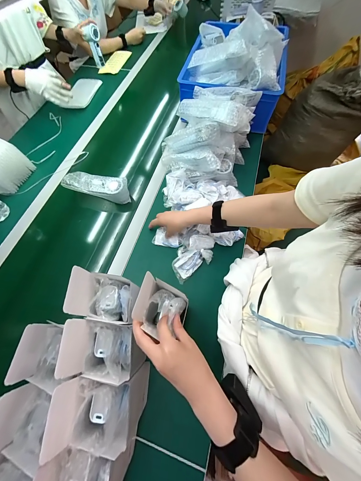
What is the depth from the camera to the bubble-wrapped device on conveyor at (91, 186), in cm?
66.3
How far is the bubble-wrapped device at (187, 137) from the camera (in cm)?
64.0
